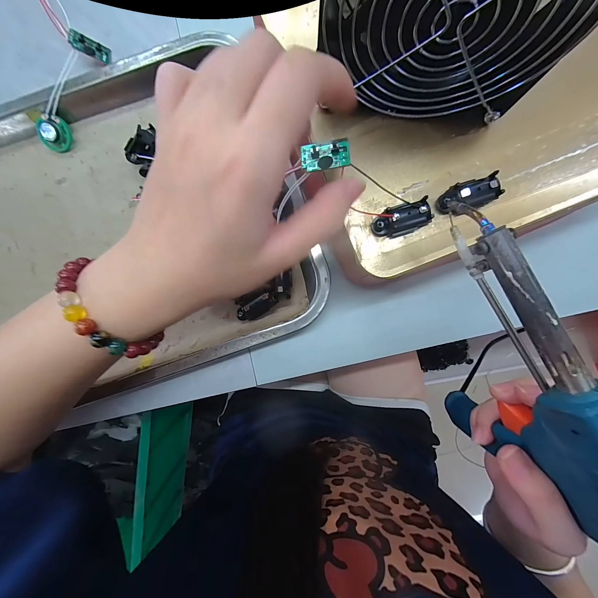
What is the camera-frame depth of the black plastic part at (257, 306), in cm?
22.8
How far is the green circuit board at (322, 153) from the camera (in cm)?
16.0
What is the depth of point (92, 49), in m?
0.232
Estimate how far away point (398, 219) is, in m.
0.163
